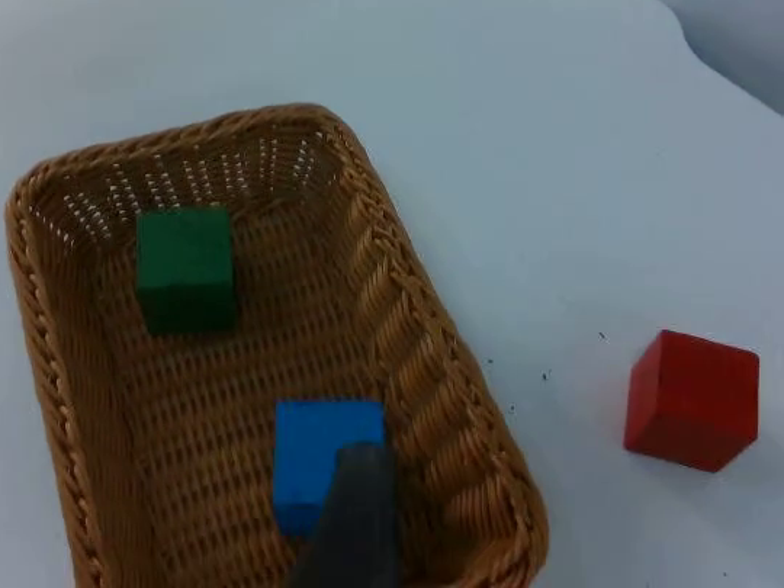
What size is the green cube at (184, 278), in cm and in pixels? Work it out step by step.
Real span ≈ 6.7 cm
Edge pixels: (180, 210), (188, 331)
Span in pixels = √((188 − 180)² + (331 − 210)²) = 121 px
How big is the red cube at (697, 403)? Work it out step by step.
Real span ≈ 6.4 cm
Edge pixels: (631, 385), (757, 419)
Span in pixels = √((757 − 631)² + (419 − 385)²) = 131 px
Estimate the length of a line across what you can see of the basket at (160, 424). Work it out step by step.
Real span ≈ 19.7 cm
Edge pixels: (43, 419), (455, 332)
Span in pixels = √((455 − 43)² + (419 − 332)²) = 421 px
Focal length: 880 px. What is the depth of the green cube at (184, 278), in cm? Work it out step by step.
Distance from the camera = focal length × real span / span in pixels = 880 × 6.7 / 121 = 48.7 cm
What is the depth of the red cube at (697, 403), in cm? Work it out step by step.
Distance from the camera = focal length × real span / span in pixels = 880 × 6.4 / 131 = 43.0 cm
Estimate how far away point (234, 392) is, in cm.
47.1
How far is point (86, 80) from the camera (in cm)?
60.1
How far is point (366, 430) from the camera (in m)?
0.403
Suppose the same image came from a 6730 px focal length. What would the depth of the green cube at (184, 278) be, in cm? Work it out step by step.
Distance from the camera = focal length × real span / span in pixels = 6730 × 6.7 / 121 = 372.7 cm
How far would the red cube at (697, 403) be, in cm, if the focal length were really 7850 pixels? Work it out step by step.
Distance from the camera = focal length × real span / span in pixels = 7850 × 6.4 / 131 = 383.5 cm
